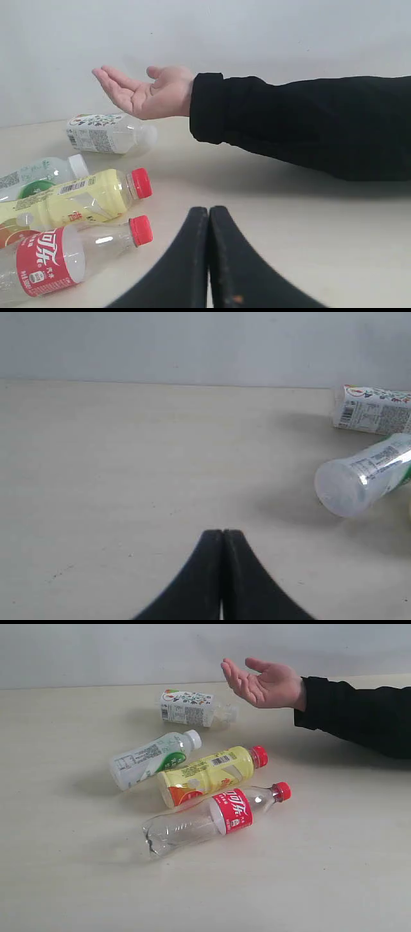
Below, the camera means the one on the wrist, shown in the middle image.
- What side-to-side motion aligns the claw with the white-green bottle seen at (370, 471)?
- Estimate: 15.4 cm right.
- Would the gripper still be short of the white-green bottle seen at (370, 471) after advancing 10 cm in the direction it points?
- Yep
